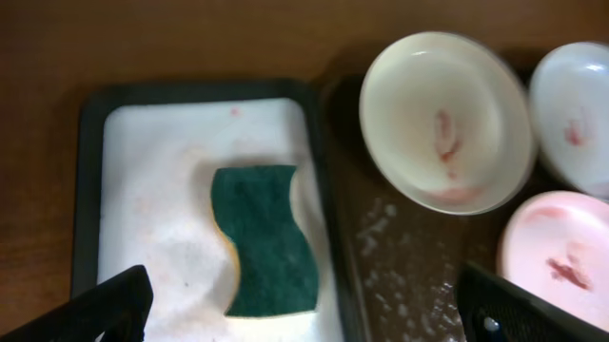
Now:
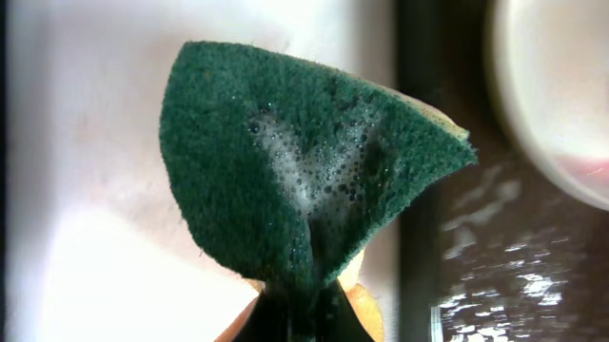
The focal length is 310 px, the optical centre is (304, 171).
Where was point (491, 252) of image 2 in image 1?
[388, 248]
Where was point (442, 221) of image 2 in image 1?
[356, 232]
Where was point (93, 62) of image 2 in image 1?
[148, 164]
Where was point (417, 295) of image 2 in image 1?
[348, 281]
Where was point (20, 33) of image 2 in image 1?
[109, 154]
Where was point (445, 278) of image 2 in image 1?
[364, 268]
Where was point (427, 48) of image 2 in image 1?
[328, 139]
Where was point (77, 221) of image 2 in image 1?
[139, 253]
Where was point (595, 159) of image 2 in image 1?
[434, 187]
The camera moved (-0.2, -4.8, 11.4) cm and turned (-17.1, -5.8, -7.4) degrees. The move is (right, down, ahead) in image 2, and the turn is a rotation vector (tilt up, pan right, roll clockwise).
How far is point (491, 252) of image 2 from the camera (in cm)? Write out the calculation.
Same point in image 1: (388, 248)
Lens distortion: small
With the camera's turn undone = (388, 248) rotated by (17.1, 5.8, 7.4) degrees = (415, 167)
Disparity in y = 167 - 252 = -85 px
Pixels from centre = 167 - 171 = -4 px
Depth = (focal length * move down - pixels from centre * move ahead) / disparity = (310 * (-4.8) - (-4) * 11.4) / (-85) = (-1488 - (-45.6)) / (-85) = -1442.4 / (-85) = 17.0 cm
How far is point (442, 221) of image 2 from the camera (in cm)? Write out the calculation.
Same point in image 1: (356, 232)
Lens distortion: small
With the camera's turn undone = (356, 232) rotated by (17.1, 5.8, 7.4) degrees = (385, 147)
Disparity in y = 147 - 221 = -74 px
Pixels from centre = 147 - 171 = -24 px
Depth = (focal length * move down - pixels from centre * move ahead) / disparity = (310 * (-4.8) - (-24) * 11.4) / (-74) = (-1488 - (-273.6)) / (-74) = -1214.4 / (-74) = 16.4 cm
